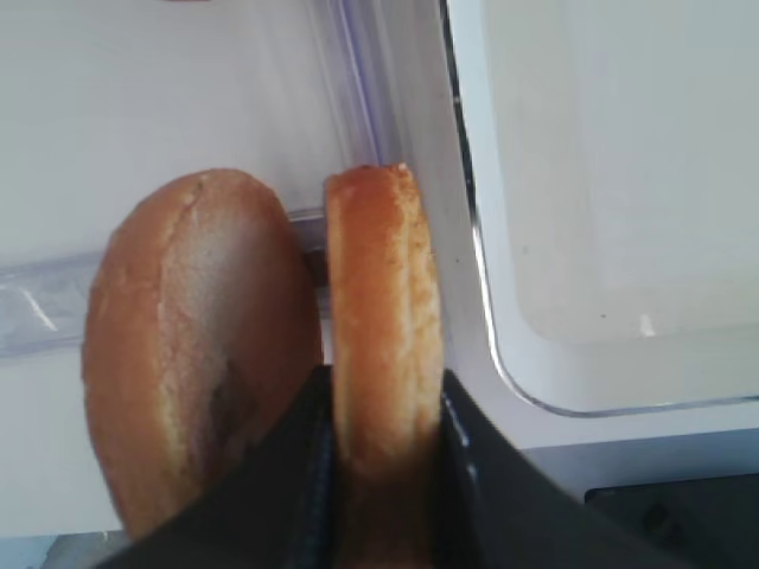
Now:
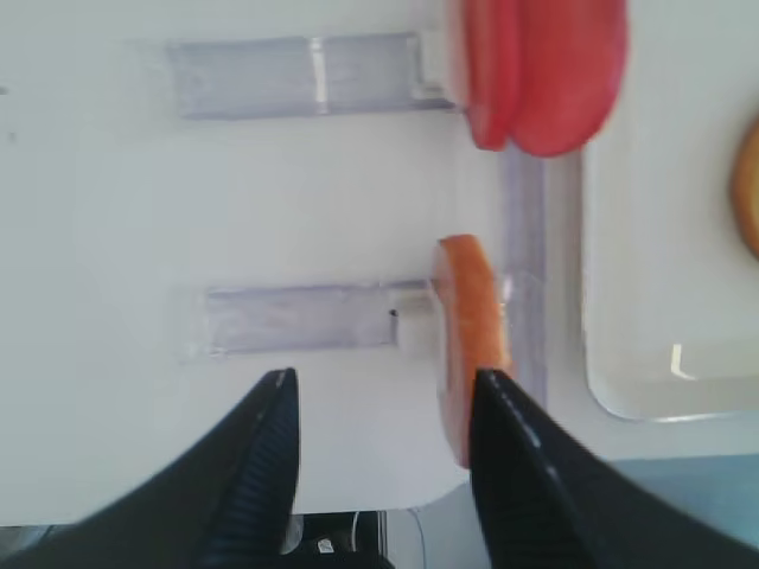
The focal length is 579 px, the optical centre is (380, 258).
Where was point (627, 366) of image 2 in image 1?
[598, 320]
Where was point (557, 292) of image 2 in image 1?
[462, 219]
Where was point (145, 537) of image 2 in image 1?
on the gripper
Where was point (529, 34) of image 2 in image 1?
out of view
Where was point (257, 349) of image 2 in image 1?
[47, 344]
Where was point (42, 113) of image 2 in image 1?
out of view
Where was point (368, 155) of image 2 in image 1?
[91, 35]
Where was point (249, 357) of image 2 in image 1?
[41, 355]
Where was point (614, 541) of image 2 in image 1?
on the gripper
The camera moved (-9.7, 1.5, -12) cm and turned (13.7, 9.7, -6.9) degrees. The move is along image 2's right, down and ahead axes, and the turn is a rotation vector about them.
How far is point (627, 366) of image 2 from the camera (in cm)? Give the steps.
Same point in image 1: (598, 320)
Lens distortion: small
Corrected for the turn = (598, 320) rotated by (-13.7, -9.7, 6.9) degrees = (484, 481)
Parallax in x = 484 - 627 = -143 px
Pixels from centre = 484 - 380 = 104 px
Depth = (focal length × move right - pixels from centre × move ahead) / parallax = (579 × (-9.7) - 104 × (-12)) / (-143) = (-5616.3 - (-1248)) / (-143) = -4368.3 / (-143) = 30.5 cm
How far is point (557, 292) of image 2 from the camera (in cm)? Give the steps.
Same point in image 1: (462, 219)
Lens distortion: small
Corrected for the turn = (462, 219) rotated by (-13.7, -9.7, 6.9) degrees = (359, 362)
Parallax in x = 359 - 557 = -198 px
Pixels from centre = 359 - 380 = -21 px
Depth = (focal length × move right - pixels from centre × move ahead) / parallax = (579 × (-9.7) - (-21) × (-12)) / (-198) = (-5616.3 - 252) / (-198) = -5868.3 / (-198) = 29.6 cm
